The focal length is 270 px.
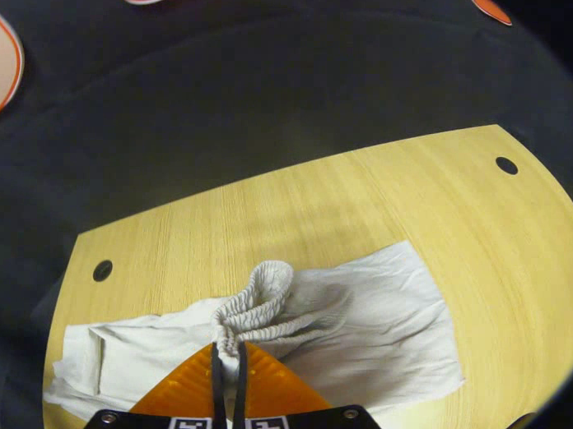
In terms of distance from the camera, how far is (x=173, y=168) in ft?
1.42

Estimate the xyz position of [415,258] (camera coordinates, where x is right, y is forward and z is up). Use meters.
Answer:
(0.160, 0.290, -0.056)

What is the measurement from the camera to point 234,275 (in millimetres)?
389

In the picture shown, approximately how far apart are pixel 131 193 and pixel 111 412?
19.45 inches

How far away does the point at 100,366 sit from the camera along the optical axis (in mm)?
269

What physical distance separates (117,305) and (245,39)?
0.52m

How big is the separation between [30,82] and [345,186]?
533 mm

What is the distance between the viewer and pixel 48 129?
0.26 metres

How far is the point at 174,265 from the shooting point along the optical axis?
1.386ft

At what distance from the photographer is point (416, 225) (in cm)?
36.9

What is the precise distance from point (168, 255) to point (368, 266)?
0.34 meters

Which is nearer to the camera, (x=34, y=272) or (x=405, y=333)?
(x=405, y=333)

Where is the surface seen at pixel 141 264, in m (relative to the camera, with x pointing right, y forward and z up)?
(-0.274, 0.438, -0.107)

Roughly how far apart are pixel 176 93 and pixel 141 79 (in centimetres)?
5.5

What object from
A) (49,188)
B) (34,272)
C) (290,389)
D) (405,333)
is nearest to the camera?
(290,389)

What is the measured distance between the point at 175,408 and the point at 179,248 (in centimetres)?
41.7

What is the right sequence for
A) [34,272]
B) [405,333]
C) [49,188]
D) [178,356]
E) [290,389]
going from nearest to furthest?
[290,389]
[405,333]
[178,356]
[49,188]
[34,272]

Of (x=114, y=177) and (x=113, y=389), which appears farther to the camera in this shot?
(x=114, y=177)

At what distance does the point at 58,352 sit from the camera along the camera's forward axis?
308mm

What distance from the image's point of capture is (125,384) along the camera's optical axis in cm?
25.1

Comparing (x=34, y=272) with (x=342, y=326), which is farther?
(x=34, y=272)

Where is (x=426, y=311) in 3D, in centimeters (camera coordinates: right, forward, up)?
(15.9, 23.9, -11.0)

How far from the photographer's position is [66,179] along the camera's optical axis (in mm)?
360
